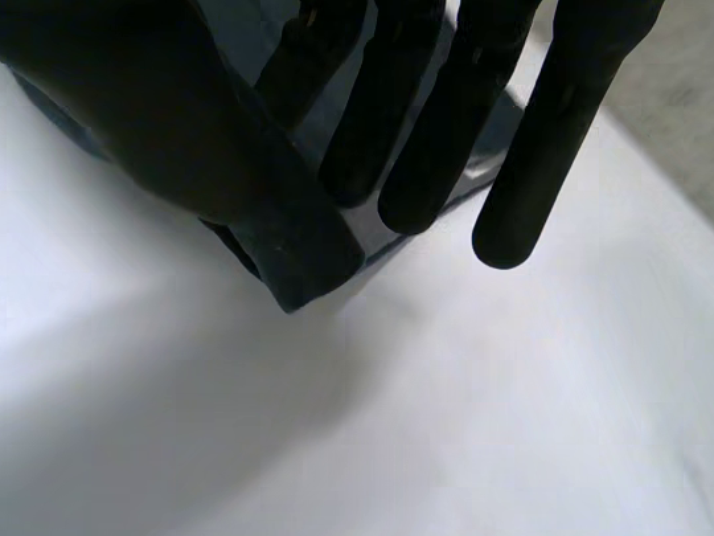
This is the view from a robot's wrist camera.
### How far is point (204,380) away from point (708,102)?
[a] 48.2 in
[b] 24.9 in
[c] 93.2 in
b

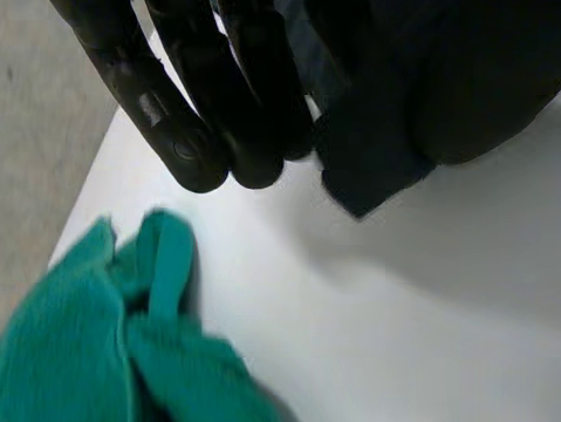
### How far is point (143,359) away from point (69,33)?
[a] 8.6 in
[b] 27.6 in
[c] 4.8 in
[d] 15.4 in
d

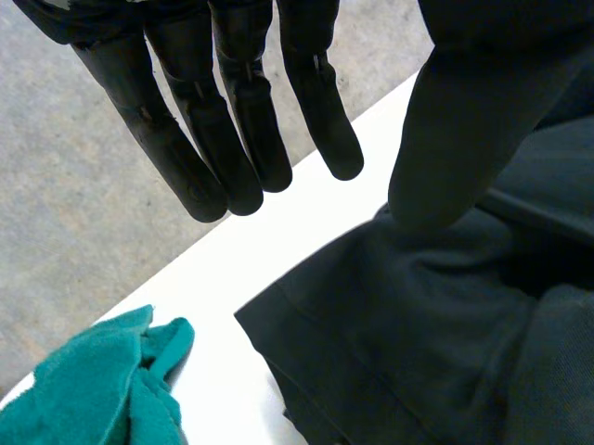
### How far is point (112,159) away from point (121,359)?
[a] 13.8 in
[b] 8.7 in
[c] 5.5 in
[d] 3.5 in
a

